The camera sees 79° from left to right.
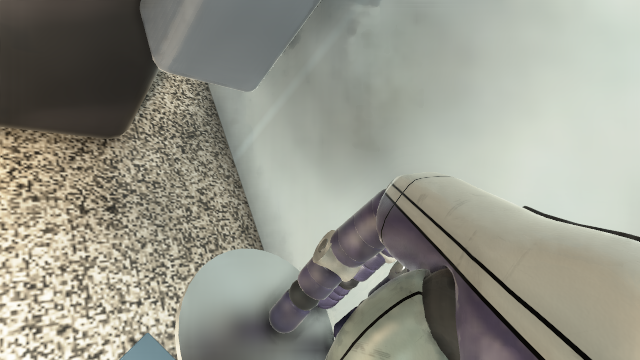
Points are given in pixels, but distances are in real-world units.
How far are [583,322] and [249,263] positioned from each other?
0.152 m

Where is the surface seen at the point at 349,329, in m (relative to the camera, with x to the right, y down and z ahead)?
(0.007, 0.033, 0.087)

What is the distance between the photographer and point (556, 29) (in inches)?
9.00

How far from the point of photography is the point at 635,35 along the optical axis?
0.664 feet

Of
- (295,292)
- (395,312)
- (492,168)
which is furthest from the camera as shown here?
(492,168)

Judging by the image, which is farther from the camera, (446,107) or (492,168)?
(446,107)

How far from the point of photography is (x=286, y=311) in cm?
16.5

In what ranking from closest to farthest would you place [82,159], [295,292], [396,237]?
[396,237] → [295,292] → [82,159]

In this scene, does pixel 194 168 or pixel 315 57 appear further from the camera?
pixel 194 168

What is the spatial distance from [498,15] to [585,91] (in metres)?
0.075

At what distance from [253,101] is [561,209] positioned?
326 millimetres

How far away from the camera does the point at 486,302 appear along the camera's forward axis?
66 millimetres

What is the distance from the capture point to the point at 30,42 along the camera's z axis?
0.262 m

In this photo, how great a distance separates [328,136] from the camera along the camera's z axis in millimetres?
357

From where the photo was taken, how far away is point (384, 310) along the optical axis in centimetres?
8.2

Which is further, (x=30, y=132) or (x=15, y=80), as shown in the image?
(x=30, y=132)

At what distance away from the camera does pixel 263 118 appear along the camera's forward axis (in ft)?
1.408

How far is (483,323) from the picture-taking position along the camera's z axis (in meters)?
0.064

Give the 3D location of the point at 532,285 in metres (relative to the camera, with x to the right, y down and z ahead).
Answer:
(0.034, 0.017, 0.062)

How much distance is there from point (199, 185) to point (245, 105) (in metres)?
0.109

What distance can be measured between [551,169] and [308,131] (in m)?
0.213

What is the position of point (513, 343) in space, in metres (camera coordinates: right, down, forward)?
(0.029, 0.024, 0.058)

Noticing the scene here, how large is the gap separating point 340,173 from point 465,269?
0.886 ft
